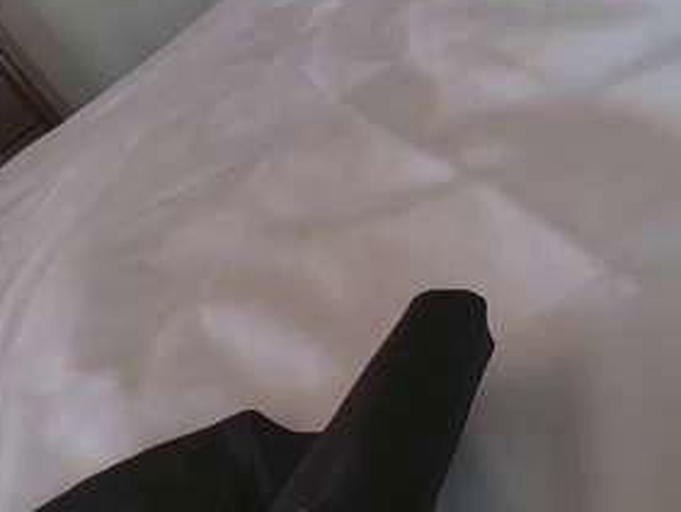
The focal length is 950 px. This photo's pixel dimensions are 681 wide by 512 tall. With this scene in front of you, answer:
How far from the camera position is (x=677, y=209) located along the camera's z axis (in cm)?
28.2

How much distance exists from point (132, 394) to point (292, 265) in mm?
86

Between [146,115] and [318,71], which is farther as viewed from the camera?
[146,115]

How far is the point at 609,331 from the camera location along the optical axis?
0.26m

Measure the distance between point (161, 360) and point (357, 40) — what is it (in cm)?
29.2

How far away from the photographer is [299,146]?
51.4cm

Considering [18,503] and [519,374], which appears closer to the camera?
[519,374]

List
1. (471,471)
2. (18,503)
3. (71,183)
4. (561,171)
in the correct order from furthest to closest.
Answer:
(71,183), (18,503), (561,171), (471,471)

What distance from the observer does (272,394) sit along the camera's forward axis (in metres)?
0.34

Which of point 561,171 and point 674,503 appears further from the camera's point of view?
point 561,171

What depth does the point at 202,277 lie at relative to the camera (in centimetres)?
44.5

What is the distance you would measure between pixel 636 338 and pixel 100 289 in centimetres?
31.9

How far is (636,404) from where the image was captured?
0.762 feet

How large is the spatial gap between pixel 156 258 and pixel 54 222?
24.5 cm

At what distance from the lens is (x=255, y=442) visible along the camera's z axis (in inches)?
11.76

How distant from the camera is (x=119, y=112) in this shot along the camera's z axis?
0.97 meters

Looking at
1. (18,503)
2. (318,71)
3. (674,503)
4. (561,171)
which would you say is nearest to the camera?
(674,503)

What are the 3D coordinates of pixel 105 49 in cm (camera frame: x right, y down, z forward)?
(-76.4, -66.6, 311.5)

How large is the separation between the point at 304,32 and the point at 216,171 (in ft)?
0.64

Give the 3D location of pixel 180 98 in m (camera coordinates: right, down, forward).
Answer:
(-0.129, -0.125, 0.769)

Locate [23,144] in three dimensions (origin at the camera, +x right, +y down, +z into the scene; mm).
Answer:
(-901, -314, 2696)

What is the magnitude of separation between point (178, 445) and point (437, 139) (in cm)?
18.3

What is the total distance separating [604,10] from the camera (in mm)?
412
